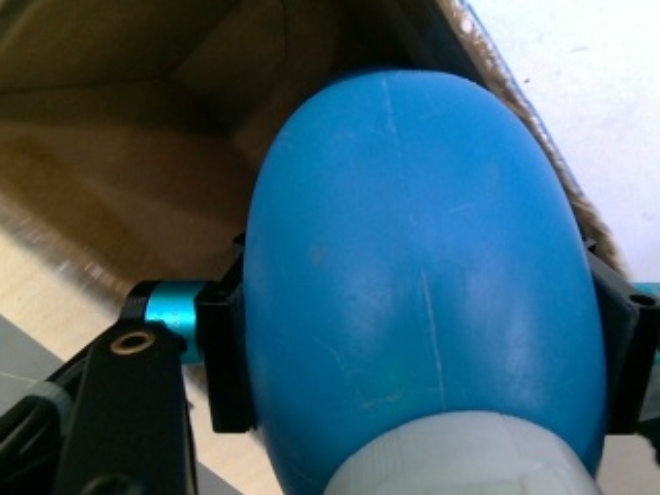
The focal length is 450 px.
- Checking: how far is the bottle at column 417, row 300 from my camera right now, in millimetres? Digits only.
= 66
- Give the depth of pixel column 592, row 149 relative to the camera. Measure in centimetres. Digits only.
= 24.7
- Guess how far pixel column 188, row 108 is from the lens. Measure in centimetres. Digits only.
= 22.6
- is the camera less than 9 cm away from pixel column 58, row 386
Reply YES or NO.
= YES
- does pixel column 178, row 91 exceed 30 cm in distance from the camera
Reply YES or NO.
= NO
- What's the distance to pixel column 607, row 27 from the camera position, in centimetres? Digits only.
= 22.4
